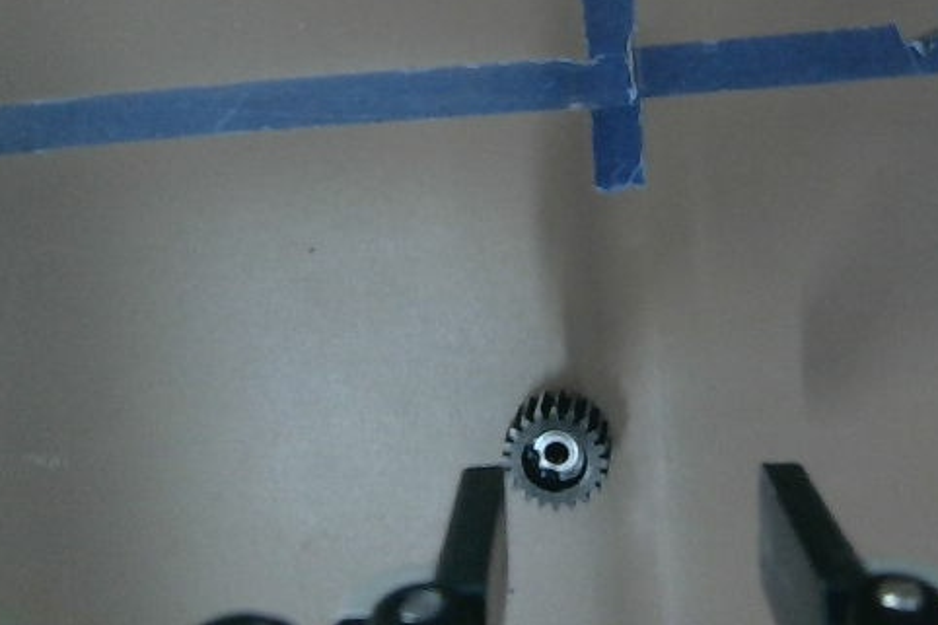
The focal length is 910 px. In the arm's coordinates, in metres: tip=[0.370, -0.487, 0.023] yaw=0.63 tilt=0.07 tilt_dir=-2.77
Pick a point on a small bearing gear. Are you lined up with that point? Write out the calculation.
Small bearing gear: pixel (557, 444)
Spot straight below the gripper: (631, 453)
Offset right in the picture ≈ -0.014 m
Offset up in the picture ≈ 0.004 m
Picture right, in the arm's axes = (cos(yaw), sin(yaw)) = (cos(0.63), sin(0.63)) = (0.808, 0.589)
Picture up, in the arm's axes = (-sin(yaw), cos(yaw)) = (-0.589, 0.808)
Move = offset right * picture right + offset up * picture up = -0.014 * (0.808, 0.589) + 0.004 * (-0.589, 0.808) = (-0.014, -0.005) m
Target = tip + move = (0.370, -0.487) + (-0.014, -0.005) = (0.356, -0.492) m
Distance to move = sqrt((-0.014)^2 + (-0.005)^2) = 0.015 m
Lined up (within 0.02 m)? 0.015 < 0.02, so yes
